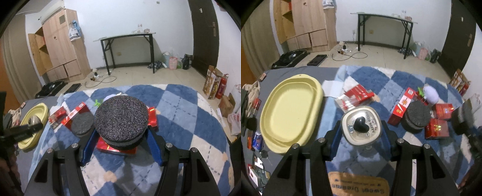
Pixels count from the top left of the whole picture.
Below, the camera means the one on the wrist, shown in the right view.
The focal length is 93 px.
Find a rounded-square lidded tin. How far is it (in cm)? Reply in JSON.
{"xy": [361, 126], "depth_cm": 9.9}
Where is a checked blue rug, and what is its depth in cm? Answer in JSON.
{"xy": [399, 78], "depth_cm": 31.1}
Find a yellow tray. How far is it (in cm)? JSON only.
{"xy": [290, 111], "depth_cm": 24.5}
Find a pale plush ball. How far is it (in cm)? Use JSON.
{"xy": [431, 94], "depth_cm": 21.1}
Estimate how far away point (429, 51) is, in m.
1.226
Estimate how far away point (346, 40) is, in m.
1.617
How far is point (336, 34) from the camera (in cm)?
151.5
